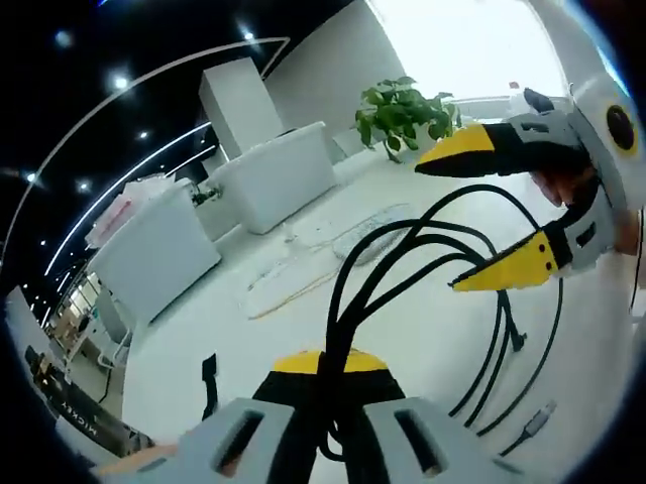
(1) How far from the camera would you say the desk near <252, 343> is, in centimetres?
Solution: About 26.7 cm.
(2) How far from the camera would you say the spot at <238, 89> is, in centimetres?
Solution: About 208.7 cm.
(3) How far from the camera would you say the spot at <456, 312> is, in centimetres?
Solution: About 18.8 cm.
